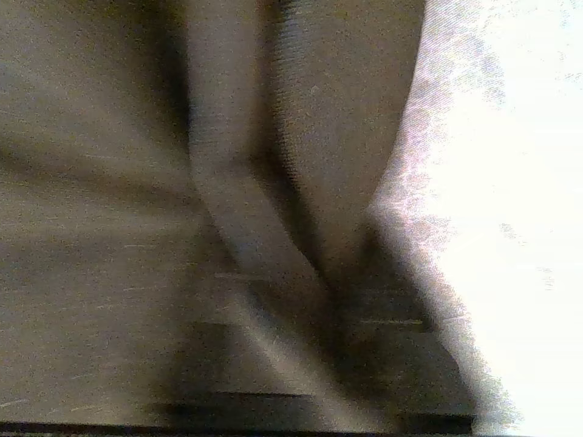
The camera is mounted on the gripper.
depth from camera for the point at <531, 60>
10.1 cm.
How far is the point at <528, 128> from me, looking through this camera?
10.6 cm.
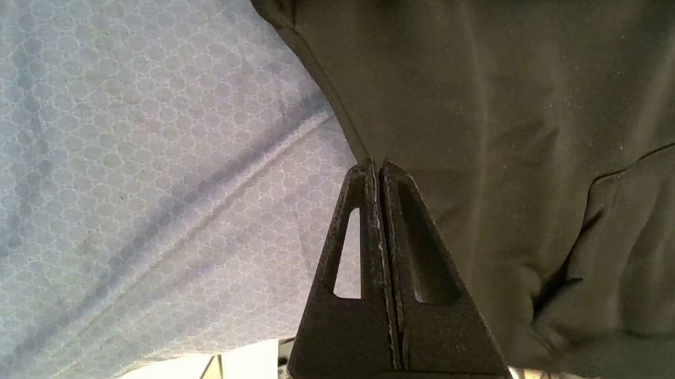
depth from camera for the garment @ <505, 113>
22.1 cm.
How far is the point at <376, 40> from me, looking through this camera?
18.7 cm.
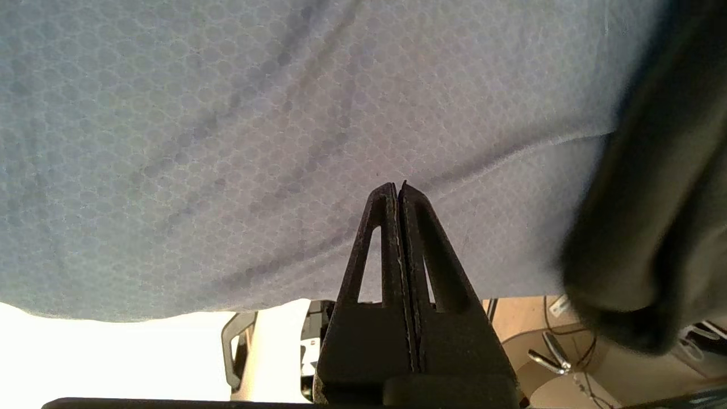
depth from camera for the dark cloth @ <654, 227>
26.5 cm.
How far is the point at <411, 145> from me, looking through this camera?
21.4 cm.
